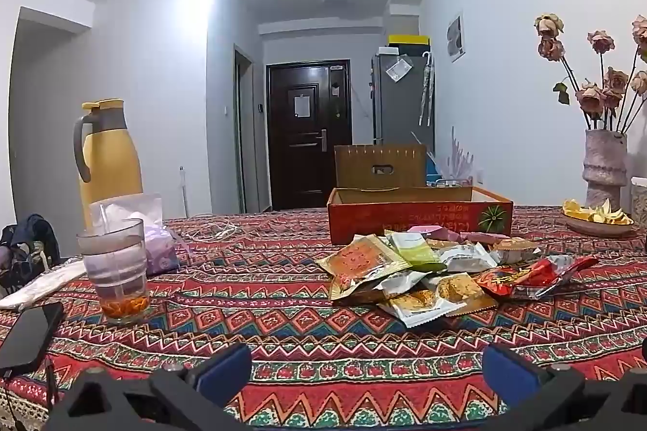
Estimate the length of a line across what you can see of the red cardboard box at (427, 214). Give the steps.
Real size ≈ 32.5 cm
Edge pixels: (328, 216), (512, 214)
Size in the image = √((512 − 328)² + (216 − 214)²) = 184 px
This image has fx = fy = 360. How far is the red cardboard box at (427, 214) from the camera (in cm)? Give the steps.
Distance = focal length × real size / size in the image = 360 × 32.5 / 184 = 63.6 cm
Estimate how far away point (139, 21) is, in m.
2.248
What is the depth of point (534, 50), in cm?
128.5
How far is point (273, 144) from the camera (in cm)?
482.4
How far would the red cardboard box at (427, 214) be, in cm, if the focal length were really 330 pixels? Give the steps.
Distance = focal length × real size / size in the image = 330 × 32.5 / 184 = 58.3 cm
